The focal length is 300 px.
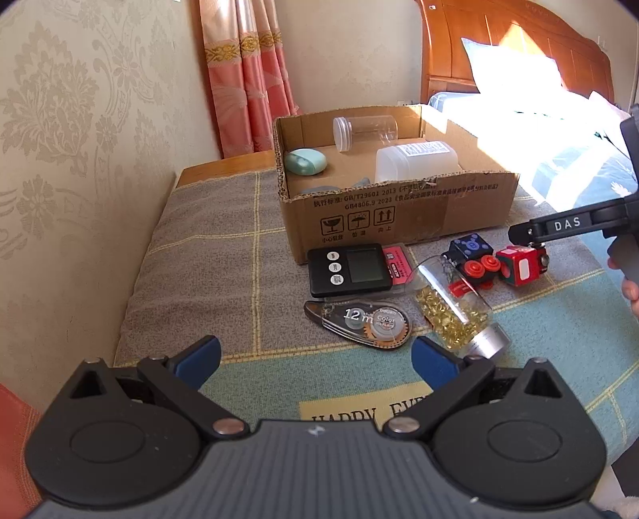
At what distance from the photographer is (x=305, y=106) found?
4.321ft

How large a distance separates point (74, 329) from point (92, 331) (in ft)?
0.085

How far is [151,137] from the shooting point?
37.8cm

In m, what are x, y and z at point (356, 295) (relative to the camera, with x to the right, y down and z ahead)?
(0.034, 0.023, 0.252)

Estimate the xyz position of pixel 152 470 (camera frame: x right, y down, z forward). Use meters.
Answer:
(-0.032, 0.040, 0.042)

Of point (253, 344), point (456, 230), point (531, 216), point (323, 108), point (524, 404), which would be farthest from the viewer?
point (323, 108)

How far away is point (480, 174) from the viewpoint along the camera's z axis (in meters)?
0.245

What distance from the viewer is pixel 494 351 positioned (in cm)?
17.0

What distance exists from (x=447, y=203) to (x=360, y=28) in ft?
4.397

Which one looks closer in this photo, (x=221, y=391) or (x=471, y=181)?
(x=221, y=391)

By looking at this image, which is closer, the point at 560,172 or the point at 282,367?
the point at 282,367

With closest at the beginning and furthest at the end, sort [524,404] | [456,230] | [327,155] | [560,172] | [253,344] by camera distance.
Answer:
[524,404], [253,344], [456,230], [327,155], [560,172]

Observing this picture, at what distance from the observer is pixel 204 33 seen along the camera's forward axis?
1.941 feet

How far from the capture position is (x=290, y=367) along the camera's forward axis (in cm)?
22.1

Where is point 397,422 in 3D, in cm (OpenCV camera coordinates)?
(1.9, 3.6, 6.1)

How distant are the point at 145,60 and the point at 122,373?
1.607 ft

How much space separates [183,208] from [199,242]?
88 mm

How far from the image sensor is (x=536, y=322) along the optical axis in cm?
21.9

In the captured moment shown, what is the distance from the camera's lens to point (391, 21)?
3.406 feet

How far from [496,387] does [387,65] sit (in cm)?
158.0

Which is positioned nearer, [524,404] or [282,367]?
[524,404]

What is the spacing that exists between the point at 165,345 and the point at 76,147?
0.211 metres

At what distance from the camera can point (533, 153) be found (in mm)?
700
